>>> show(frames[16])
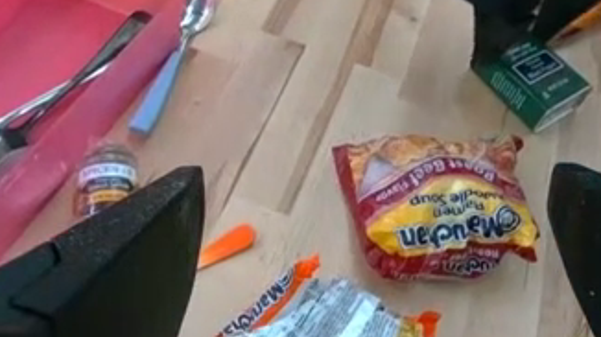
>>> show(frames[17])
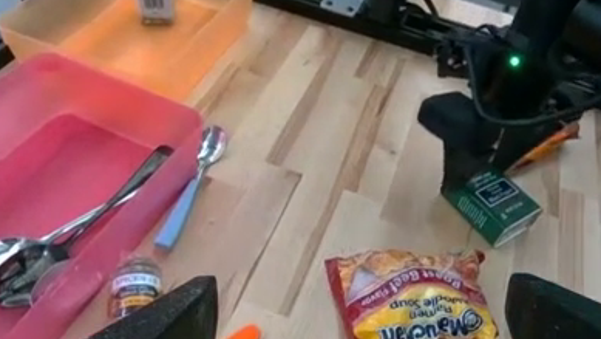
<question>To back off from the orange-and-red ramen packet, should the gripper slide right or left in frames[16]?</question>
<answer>left</answer>
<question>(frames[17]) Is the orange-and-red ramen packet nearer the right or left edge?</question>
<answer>right</answer>
